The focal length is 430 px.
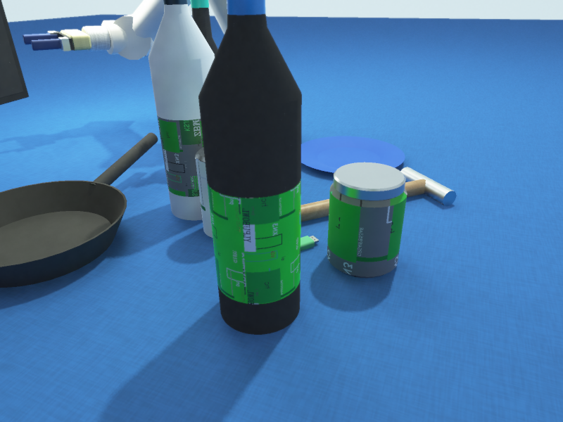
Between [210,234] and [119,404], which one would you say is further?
[210,234]

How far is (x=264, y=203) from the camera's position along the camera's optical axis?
1.200ft

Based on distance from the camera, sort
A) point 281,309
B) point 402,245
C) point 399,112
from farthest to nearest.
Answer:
point 399,112, point 402,245, point 281,309

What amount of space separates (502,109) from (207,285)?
3.463 feet

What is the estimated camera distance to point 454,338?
0.426m

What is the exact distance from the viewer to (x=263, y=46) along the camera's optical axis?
330 millimetres

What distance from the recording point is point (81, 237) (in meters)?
0.601

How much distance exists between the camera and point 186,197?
632 millimetres

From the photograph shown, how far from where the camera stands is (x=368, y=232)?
18.87 inches

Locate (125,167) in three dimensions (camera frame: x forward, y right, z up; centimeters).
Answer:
(72.2, -26.4, 7.5)

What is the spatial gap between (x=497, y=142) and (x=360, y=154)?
1.067ft

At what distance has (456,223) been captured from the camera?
2.070ft

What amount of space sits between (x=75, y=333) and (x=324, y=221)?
1.182 feet

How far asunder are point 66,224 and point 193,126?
0.812 ft

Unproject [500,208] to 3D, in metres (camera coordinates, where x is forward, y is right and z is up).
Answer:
(0.670, 0.344, 0.004)

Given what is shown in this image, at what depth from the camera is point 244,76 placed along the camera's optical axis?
12.83 inches

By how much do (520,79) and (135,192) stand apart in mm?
1460

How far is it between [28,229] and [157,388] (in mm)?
380

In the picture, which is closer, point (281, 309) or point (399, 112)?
point (281, 309)

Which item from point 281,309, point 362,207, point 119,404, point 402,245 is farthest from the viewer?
point 402,245

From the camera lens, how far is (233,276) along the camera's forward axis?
407 mm

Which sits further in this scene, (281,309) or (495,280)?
(495,280)

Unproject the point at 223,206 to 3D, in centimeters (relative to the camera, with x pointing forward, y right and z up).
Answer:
(37.5, -5.1, 0.4)
